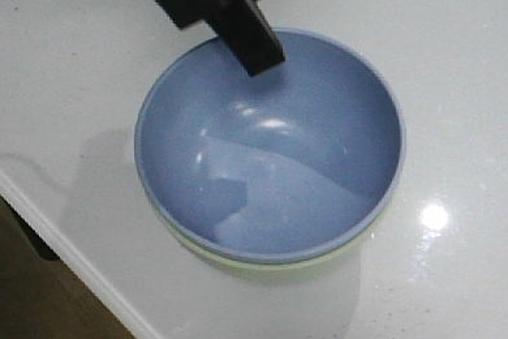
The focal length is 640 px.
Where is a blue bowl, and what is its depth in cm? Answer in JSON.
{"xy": [268, 168], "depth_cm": 37.5}
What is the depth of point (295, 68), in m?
0.36
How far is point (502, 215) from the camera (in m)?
0.39
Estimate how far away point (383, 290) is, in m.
0.36
